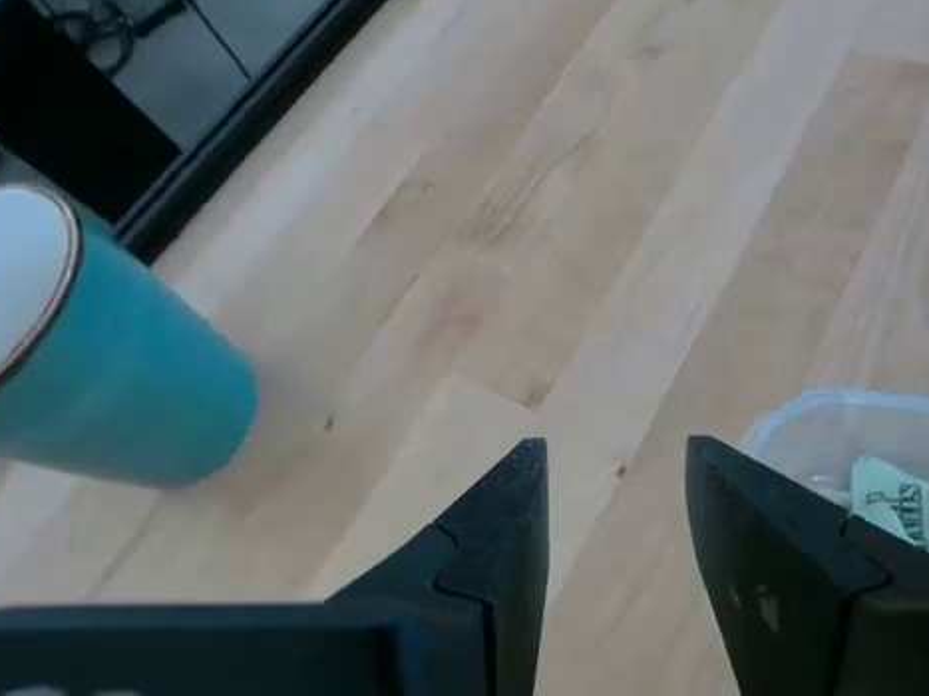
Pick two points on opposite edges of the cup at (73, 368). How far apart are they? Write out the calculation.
True size ~ 9.3 cm
Opposite edges: (55, 467), (100, 232)
Size in pixels = sqrt((100 - 55)**2 + (467 - 232)**2) = 239 px
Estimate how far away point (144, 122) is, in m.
1.641
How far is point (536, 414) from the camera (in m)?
0.285
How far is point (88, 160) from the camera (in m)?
1.551
